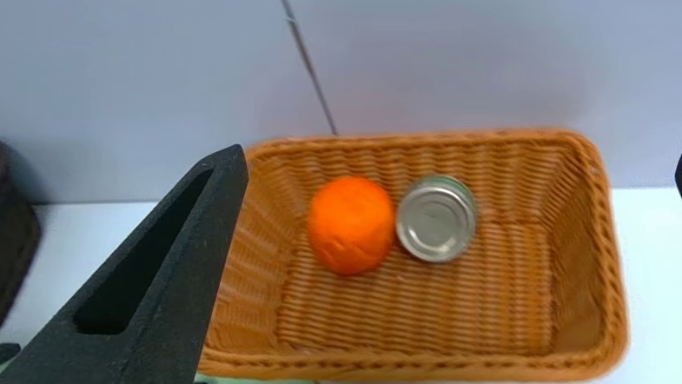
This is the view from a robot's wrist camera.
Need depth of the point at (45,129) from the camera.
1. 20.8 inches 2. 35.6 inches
1

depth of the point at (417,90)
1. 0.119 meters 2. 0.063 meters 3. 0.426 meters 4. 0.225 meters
3

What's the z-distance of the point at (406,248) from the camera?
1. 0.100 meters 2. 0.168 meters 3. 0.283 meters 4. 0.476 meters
4

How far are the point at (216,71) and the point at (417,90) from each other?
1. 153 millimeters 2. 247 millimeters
1

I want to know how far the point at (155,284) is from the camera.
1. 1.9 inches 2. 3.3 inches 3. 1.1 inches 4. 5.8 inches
2

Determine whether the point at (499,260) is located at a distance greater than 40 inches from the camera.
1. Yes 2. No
2

